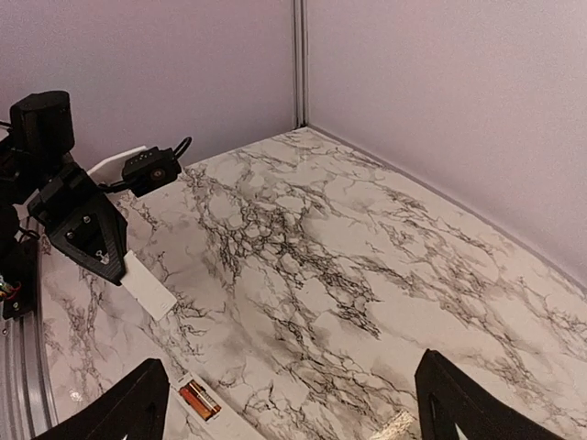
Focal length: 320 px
Would the point at (385, 20) be more than 100 cm from the camera in this shot? -> Nope.
the depth at the point at (115, 401), in centimetres? -> 6.4
Tell me the distance from the camera to the point at (297, 192). (in centimetres) -> 58.6
The point at (138, 146) to the point at (385, 20), how far, in centimetres? -> 60.3
In three-dimensional space, how far apart are the point at (115, 401) and the point at (515, 366), in centimetres? -> 41.3
How far does the point at (515, 366) lie from the point of view of this shot, in centimetres? -> 28.5
